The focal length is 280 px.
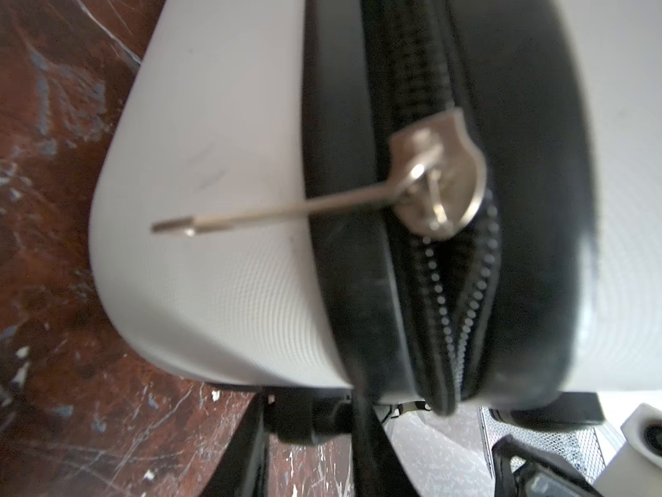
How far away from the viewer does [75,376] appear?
0.083 m

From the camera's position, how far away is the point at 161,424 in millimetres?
110

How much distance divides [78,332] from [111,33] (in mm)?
112

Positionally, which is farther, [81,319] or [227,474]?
[81,319]

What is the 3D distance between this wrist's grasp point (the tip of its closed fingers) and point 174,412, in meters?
0.067

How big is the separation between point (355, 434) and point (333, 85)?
83 mm

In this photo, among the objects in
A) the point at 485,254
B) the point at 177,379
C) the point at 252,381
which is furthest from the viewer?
the point at 177,379

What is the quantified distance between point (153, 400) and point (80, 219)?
0.071 metres

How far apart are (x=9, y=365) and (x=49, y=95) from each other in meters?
0.079

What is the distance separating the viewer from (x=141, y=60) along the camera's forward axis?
0.400ft

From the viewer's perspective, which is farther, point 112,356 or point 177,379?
point 177,379

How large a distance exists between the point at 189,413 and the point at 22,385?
68 millimetres

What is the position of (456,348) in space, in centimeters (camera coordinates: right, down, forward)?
(2.6, 1.9, 6.0)

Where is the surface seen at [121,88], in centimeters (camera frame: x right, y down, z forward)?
(-8.8, -6.3, 11.1)

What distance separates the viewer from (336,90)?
62 mm

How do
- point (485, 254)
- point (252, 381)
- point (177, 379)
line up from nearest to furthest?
point (485, 254)
point (252, 381)
point (177, 379)

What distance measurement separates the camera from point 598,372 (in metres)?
0.065

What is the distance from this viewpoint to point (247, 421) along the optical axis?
0.249ft

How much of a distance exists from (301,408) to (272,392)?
1.0 centimetres

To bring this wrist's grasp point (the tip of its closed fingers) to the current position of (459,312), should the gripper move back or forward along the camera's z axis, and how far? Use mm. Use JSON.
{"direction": "back", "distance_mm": 34}

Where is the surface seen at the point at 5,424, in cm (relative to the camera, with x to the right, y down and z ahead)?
(-8.5, 4.3, 6.7)

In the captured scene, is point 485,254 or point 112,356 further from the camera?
point 112,356

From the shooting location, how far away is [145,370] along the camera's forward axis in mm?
106

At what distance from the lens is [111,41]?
109mm

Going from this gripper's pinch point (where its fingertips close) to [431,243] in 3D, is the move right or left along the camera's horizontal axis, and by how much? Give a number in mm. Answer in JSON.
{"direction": "right", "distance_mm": 28}

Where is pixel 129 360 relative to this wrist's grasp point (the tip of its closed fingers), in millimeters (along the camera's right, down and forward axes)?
(-69, -11, 7)

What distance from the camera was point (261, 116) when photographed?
0.217 ft
